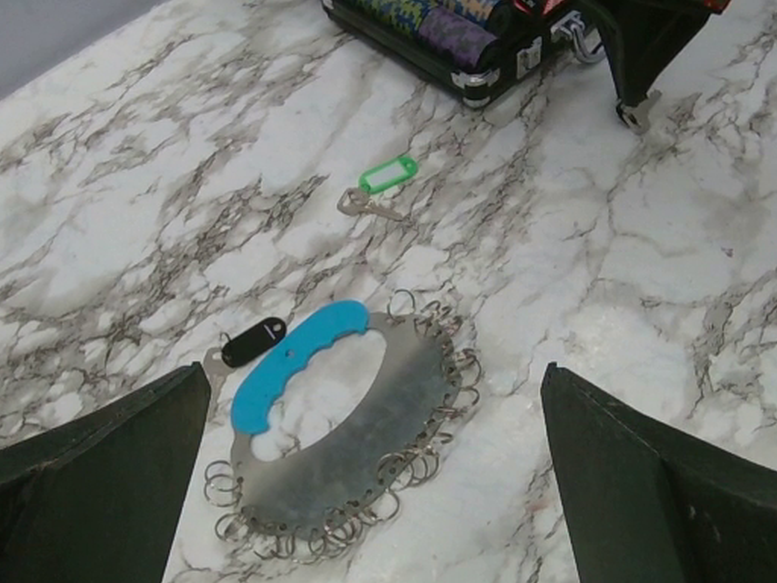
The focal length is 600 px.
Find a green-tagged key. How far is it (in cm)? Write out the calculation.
Pixel: (399, 170)
Edge pixels: (360, 186), (416, 162)
Size in the image = √((416 - 360)² + (186 - 162)²) = 61 px
Real size ≈ 4.9 cm
Distance from the camera = focal length · real size / size in the image = 600 · 4.9 / 61 = 48.2 cm
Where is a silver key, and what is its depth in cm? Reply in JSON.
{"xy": [355, 202], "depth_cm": 46.4}
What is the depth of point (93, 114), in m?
0.555
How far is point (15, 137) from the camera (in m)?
0.553
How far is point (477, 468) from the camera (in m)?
0.355
